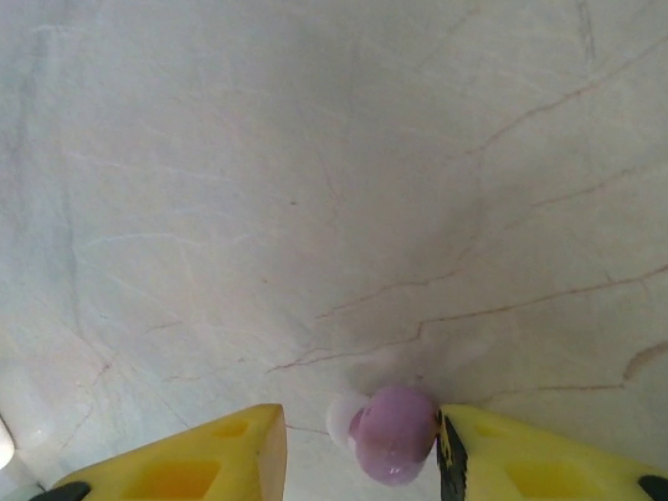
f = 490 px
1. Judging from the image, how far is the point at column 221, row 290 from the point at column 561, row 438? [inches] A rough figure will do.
3in
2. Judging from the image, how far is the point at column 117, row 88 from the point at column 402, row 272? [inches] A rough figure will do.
3in
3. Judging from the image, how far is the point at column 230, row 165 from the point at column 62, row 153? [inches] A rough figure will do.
3in
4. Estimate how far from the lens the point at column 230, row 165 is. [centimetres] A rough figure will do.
11cm
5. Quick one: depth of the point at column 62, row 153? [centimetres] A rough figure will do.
15cm
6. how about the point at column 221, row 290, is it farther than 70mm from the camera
Yes
